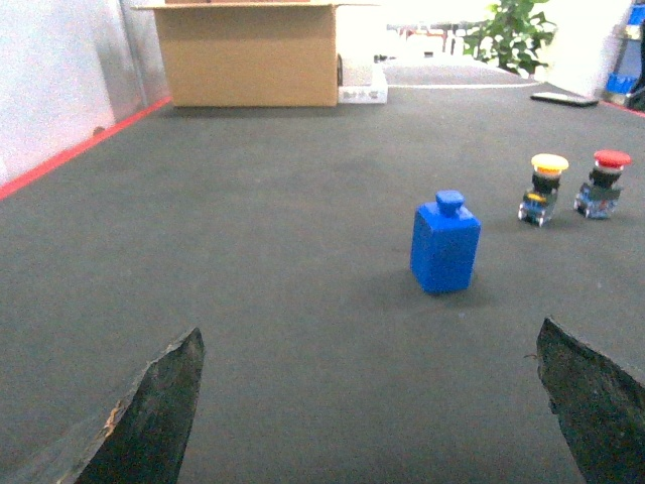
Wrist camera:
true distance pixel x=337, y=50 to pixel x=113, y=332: 978 mm
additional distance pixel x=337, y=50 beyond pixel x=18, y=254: 624 mm
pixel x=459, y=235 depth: 358 mm
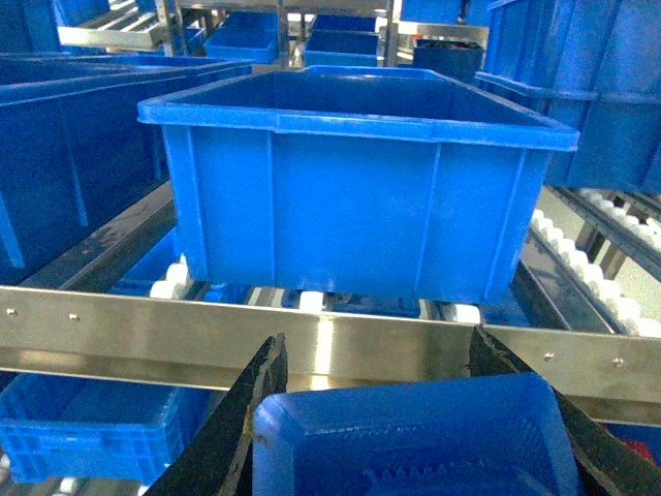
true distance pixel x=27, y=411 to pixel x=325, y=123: 820 mm
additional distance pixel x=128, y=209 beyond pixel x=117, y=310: 169 mm
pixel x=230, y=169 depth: 341 mm
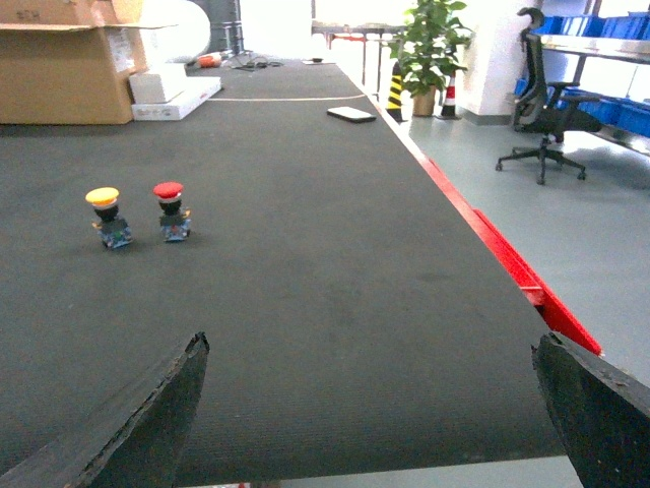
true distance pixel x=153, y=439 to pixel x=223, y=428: 288 mm
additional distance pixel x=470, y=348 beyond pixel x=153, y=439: 336 mm
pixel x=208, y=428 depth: 334 mm
